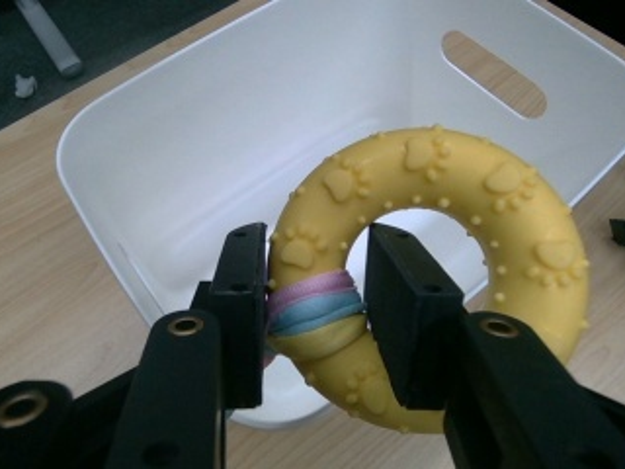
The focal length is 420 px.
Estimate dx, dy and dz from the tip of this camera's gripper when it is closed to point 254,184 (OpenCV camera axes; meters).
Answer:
(-0.047, -0.046, 0.225)

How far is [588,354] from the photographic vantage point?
1.042 ft

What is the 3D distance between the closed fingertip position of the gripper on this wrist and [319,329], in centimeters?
3.2

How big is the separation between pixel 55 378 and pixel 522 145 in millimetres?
358

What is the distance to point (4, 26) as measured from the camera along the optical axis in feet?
4.08

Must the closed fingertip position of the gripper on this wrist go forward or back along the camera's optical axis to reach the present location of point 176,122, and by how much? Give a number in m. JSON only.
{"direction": "forward", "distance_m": 0.130}

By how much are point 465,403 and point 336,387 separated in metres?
0.03

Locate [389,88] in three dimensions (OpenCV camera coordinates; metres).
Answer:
(0.062, -0.118, 0.349)

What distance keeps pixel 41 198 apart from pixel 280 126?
0.690ft

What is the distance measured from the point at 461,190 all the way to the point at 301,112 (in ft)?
0.83

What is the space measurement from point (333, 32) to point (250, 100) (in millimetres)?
72

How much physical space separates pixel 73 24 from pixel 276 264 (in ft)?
5.09

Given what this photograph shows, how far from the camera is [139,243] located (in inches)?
10.65

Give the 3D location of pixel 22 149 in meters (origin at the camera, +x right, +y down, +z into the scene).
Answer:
(-0.260, -0.076, 0.354)

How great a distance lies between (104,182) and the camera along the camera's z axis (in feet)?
0.73

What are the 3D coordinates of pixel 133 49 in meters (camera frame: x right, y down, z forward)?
(-0.546, -0.565, 1.241)

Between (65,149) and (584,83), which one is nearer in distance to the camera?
(65,149)

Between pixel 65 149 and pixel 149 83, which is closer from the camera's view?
pixel 65 149

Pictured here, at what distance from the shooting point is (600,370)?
1.028ft

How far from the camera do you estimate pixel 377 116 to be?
1.217 ft

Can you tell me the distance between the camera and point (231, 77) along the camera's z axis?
0.25 m

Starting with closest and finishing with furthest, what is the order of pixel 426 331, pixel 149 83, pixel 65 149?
pixel 426 331, pixel 65 149, pixel 149 83

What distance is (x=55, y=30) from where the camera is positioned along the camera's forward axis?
119.9 cm

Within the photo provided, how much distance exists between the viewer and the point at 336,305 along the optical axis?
85mm

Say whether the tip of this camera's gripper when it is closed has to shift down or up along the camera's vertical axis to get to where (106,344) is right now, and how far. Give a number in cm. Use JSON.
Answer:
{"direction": "down", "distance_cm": 7.3}

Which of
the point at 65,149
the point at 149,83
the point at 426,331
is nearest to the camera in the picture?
the point at 426,331
